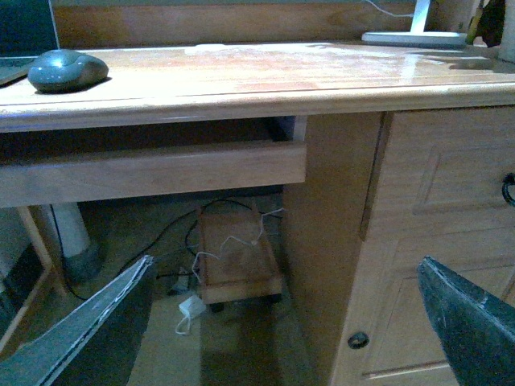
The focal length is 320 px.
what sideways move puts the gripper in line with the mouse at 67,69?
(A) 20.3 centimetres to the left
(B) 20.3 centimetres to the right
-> A
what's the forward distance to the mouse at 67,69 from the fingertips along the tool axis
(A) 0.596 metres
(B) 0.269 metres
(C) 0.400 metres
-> B
